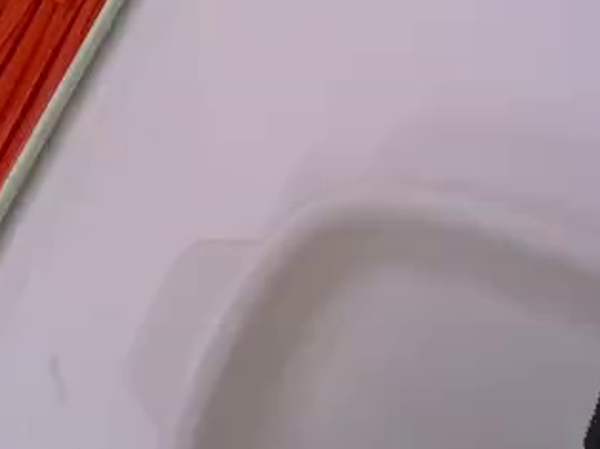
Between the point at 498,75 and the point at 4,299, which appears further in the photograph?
the point at 4,299

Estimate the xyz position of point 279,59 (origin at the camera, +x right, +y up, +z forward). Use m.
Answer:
(-0.009, 0.068, 0.304)

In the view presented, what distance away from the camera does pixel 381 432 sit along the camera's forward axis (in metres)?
0.26

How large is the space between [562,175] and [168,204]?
0.15m

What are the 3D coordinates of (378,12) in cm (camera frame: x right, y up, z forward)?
(3.1, 8.6, 29.9)

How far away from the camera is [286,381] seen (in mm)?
263

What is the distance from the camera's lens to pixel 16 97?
0.32m

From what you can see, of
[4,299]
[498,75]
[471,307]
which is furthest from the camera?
[4,299]

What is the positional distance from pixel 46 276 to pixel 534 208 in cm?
19.0

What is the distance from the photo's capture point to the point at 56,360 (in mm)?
293

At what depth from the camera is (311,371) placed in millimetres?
265

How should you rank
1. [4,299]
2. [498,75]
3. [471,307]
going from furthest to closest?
[4,299] → [498,75] → [471,307]

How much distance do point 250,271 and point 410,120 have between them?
9.0 cm

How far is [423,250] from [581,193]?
59 millimetres

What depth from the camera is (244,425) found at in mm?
255

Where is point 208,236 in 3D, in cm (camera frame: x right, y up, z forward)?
(-3.6, -0.4, 29.1)

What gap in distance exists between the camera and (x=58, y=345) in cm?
29.4

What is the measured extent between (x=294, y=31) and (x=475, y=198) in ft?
0.33

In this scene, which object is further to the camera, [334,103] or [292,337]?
[334,103]

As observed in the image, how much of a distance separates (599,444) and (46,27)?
292mm

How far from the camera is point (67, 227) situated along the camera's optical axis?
0.31 metres

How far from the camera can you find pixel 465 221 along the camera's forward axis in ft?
0.77
